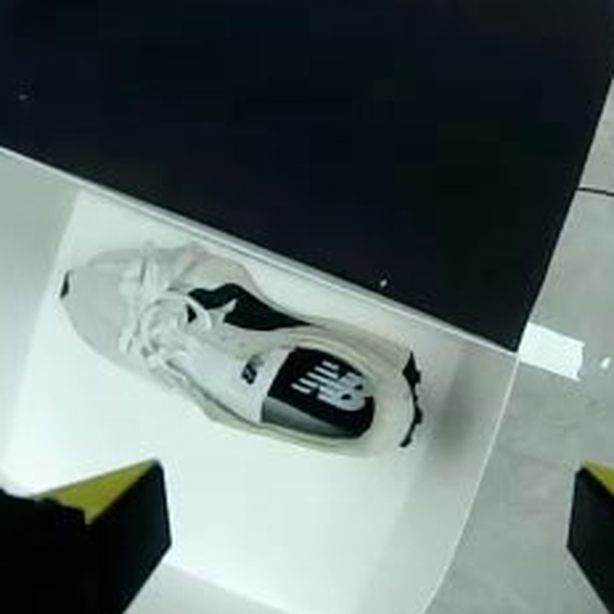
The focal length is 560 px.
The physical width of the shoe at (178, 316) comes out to 9 centimetres.
